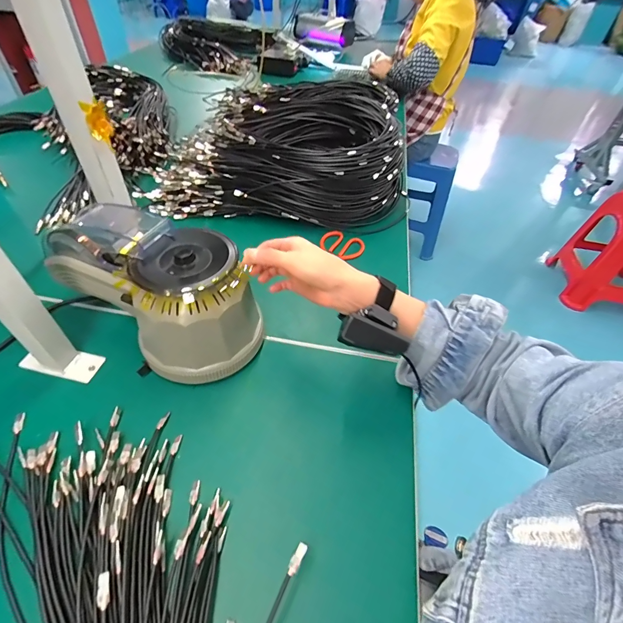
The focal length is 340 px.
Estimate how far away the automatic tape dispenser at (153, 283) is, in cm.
44.1
